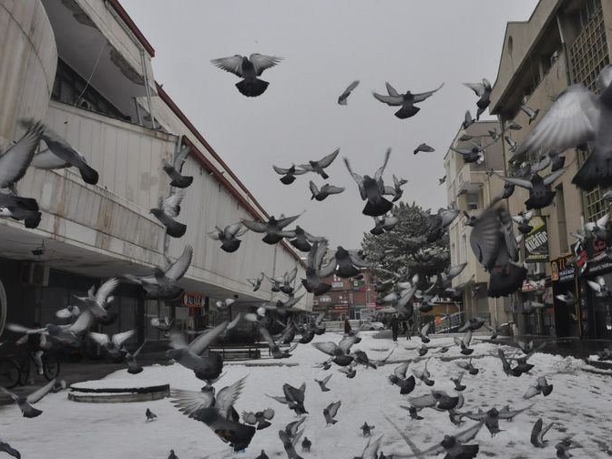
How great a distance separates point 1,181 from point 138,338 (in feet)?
77.2

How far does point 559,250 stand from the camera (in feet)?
97.5

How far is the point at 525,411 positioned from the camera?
9.75m

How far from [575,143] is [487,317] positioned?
4730cm

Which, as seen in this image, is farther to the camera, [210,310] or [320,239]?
[210,310]

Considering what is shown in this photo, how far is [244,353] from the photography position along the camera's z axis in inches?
935

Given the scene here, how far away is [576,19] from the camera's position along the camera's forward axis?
27691 mm

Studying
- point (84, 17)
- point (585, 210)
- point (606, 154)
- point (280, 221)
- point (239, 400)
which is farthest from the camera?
point (585, 210)

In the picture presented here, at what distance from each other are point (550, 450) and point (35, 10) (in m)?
13.4

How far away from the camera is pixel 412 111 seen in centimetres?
757

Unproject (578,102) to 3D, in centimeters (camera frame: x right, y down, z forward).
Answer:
(196, -92, 384)

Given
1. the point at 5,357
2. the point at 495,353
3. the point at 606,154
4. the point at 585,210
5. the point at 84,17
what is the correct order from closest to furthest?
the point at 606,154, the point at 5,357, the point at 84,17, the point at 495,353, the point at 585,210

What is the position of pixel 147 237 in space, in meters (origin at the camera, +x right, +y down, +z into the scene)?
(-5.67, 0.28, 20.02)

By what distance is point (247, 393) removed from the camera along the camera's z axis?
13.1 meters

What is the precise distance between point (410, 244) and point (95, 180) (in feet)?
169

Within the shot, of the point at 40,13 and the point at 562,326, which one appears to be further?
the point at 562,326

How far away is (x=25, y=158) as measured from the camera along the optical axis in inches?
192

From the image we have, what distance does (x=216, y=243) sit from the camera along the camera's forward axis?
90.0ft

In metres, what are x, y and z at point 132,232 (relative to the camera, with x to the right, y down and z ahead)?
(-5.77, 0.11, 18.69)

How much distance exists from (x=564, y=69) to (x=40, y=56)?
80.7ft

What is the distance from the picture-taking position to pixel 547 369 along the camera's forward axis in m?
15.7

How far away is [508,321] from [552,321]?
7.06 metres

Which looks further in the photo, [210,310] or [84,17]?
[210,310]
